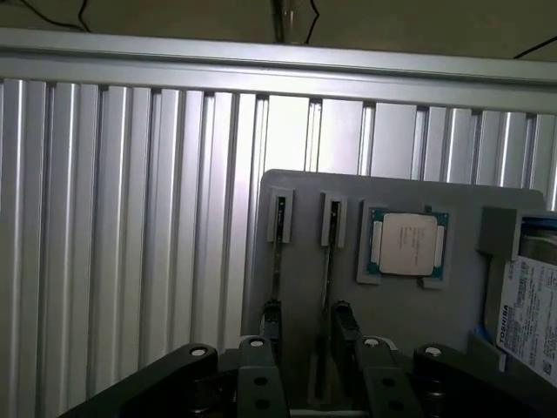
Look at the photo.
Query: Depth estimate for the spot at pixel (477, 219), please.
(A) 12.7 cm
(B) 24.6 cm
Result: B
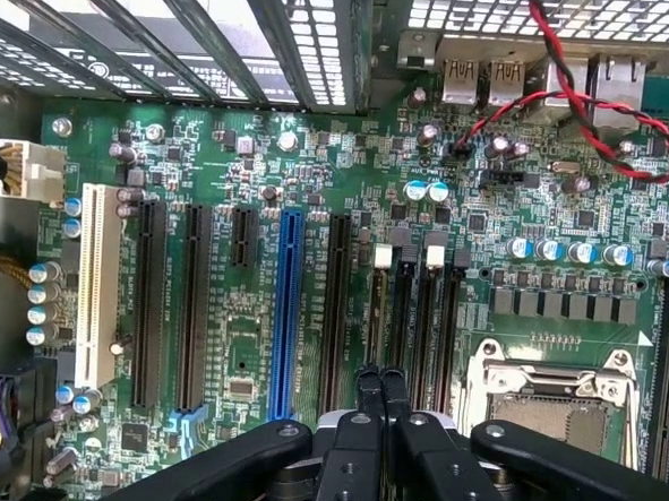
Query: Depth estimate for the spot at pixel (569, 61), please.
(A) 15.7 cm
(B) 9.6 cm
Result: A
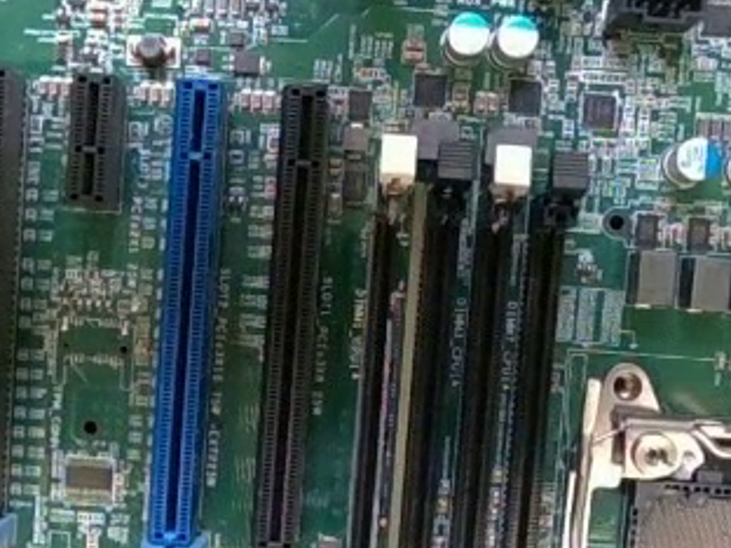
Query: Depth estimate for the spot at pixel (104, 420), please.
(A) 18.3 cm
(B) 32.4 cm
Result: A
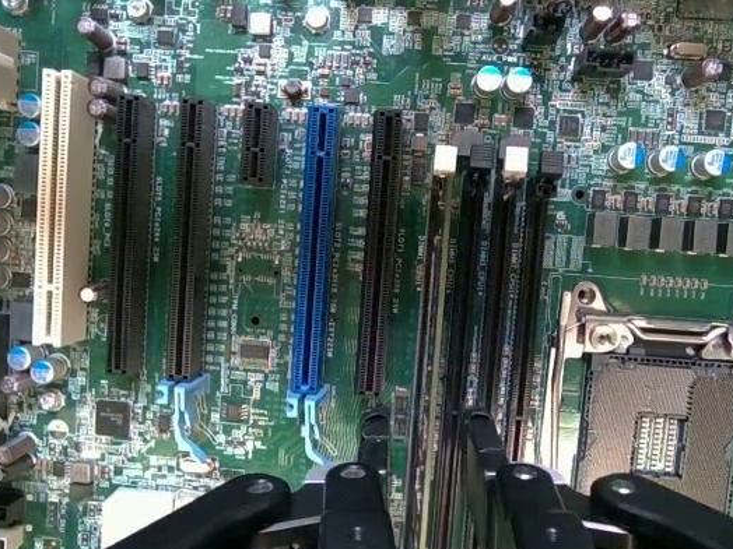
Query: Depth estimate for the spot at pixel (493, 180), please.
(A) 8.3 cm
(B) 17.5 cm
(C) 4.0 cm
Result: B
